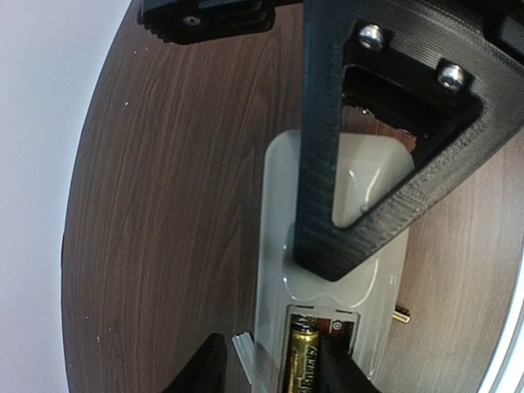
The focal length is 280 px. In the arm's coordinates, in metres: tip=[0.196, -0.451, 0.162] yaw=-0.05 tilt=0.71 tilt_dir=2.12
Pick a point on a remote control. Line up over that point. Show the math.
Remote control: at (326, 293)
Going straight down, the gripper lands at: (271, 347)
Offset right in the picture: about 0.022 m
Offset up in the picture: about 0.023 m
Picture right, in the arm's axes = (cos(yaw), sin(yaw)) = (cos(-0.05), sin(-0.05)) = (0.999, -0.050)
Picture up, in the arm's axes = (-sin(yaw), cos(yaw)) = (0.050, 0.999)
Move = offset right * picture right + offset up * picture up = 0.022 * (0.999, -0.050) + 0.023 * (0.050, 0.999) = (0.023, 0.022) m
Goal = tip + move = (0.196, -0.451) + (0.023, 0.022) = (0.219, -0.429) m
Length of the move = sqrt(0.023^2 + 0.022^2) = 0.032 m
Lined up already (within 0.02 m)? 0.032 >= 0.02, so no
